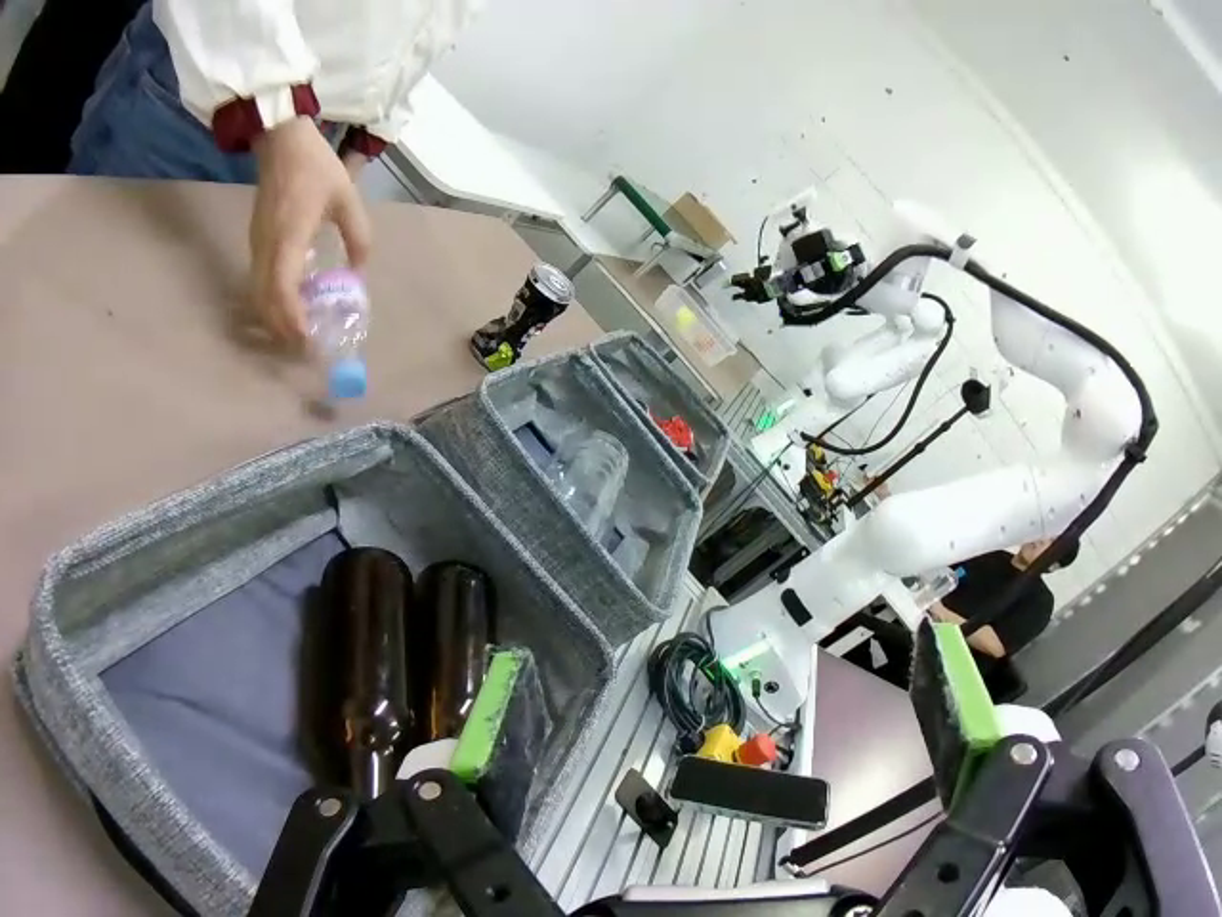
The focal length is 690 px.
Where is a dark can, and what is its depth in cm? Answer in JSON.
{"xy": [545, 295], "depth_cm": 70.3}
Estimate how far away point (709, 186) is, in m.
2.587
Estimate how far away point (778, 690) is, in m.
0.985
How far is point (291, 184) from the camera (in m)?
0.444
